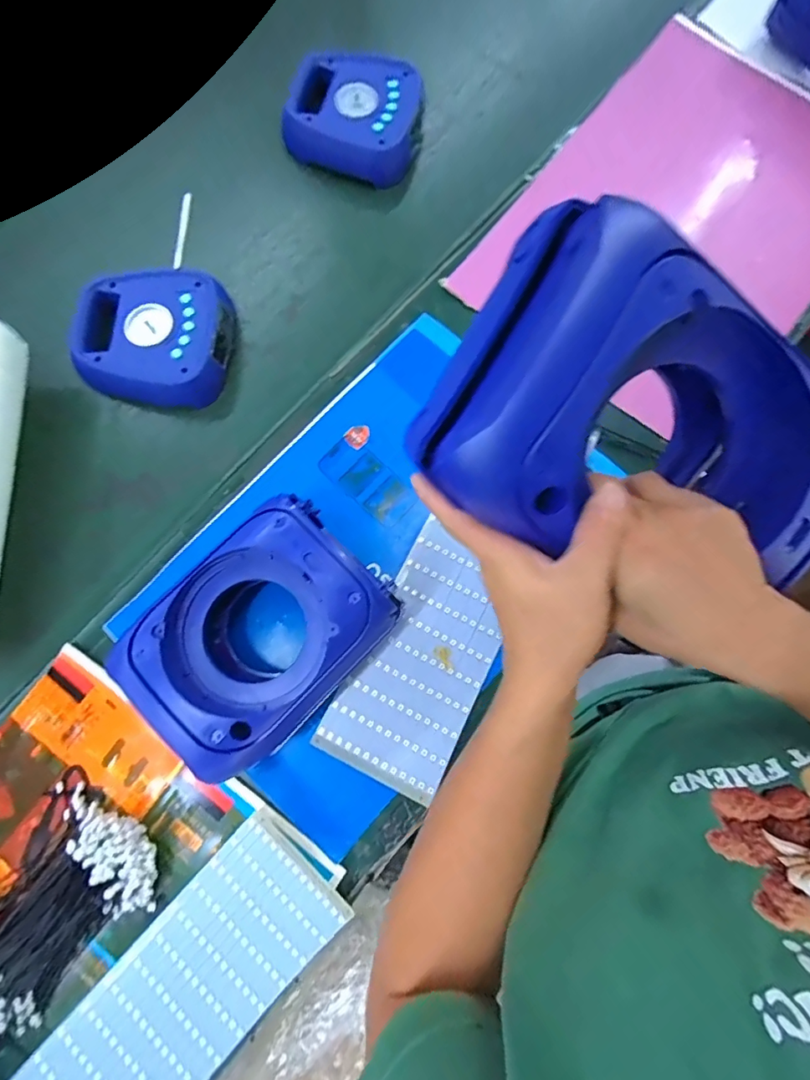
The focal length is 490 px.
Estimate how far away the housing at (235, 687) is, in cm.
47.2
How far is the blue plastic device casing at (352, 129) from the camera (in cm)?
63.5
